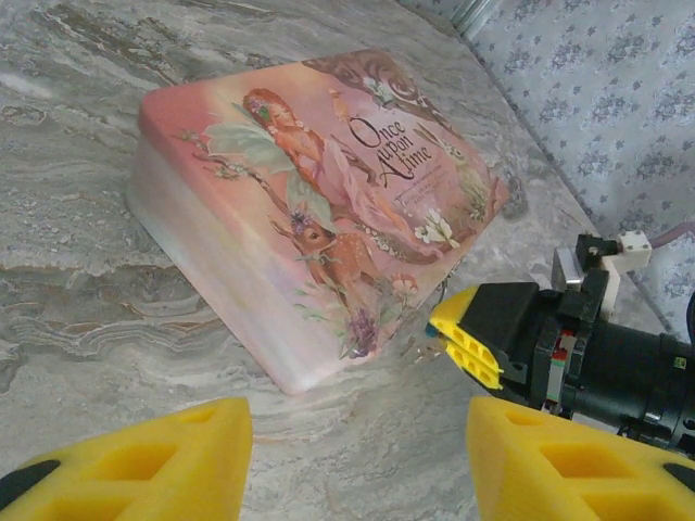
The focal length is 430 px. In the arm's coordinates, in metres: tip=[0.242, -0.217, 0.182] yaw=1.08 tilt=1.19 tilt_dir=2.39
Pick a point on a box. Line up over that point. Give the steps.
Box: pixel (315, 195)
Where the gripper would land: (168, 508)
Error right in the picture ~ 0.022 m
Error up in the picture ~ 0.148 m
Picture right, in the arm's axes = (cos(yaw), sin(yaw)) = (cos(1.08), sin(1.08)) = (0.471, 0.882)
Picture up, in the arm's axes = (-sin(yaw), cos(yaw)) = (-0.882, 0.471)
Move = error right * picture right + error up * picture up = 0.022 * (0.471, 0.882) + 0.148 * (-0.882, 0.471) = (-0.120, 0.089) m
Goal = tip + move = (0.242, -0.217) + (-0.120, 0.089) = (0.122, -0.128) m
Distance to move = sqrt((-0.120)**2 + 0.089**2) = 0.149 m
Lined up before moving (within 0.02 m)? 0.149 >= 0.02, so no
